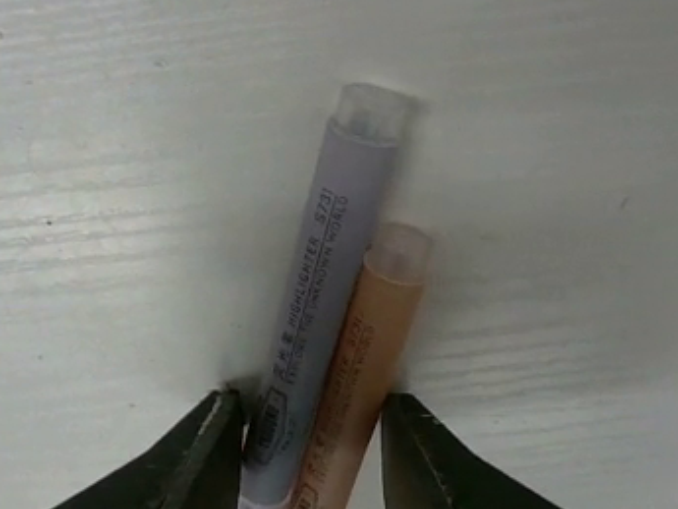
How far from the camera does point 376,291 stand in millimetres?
127

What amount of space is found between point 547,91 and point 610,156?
15mm

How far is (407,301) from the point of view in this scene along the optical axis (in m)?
0.13

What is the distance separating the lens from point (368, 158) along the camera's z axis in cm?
11.9

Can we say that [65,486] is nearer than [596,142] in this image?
No

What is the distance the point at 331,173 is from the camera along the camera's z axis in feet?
0.40

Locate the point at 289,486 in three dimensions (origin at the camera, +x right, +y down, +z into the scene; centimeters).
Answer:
(-1.0, 4.6, 15.0)

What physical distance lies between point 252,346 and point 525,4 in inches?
2.84

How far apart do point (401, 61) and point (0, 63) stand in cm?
6.0

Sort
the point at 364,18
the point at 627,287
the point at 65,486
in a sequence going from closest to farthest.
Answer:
the point at 364,18
the point at 627,287
the point at 65,486

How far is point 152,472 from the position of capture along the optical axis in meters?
0.10

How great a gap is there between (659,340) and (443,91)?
0.06 m

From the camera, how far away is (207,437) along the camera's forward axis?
0.12 metres

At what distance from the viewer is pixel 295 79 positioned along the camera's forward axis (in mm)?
117

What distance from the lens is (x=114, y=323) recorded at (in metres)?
0.14

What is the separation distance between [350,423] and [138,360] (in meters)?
0.04

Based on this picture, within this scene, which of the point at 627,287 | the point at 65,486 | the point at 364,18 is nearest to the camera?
the point at 364,18

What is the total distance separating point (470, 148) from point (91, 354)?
77 millimetres

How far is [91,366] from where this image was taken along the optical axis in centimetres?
14.1

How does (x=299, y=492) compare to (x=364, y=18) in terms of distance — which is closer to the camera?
(x=364, y=18)

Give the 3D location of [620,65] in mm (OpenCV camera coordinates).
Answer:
(41, -28, 117)

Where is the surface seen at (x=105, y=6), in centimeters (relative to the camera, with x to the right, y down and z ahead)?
(-3.4, -3.5, 11.2)

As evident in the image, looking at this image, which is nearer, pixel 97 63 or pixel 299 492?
pixel 97 63
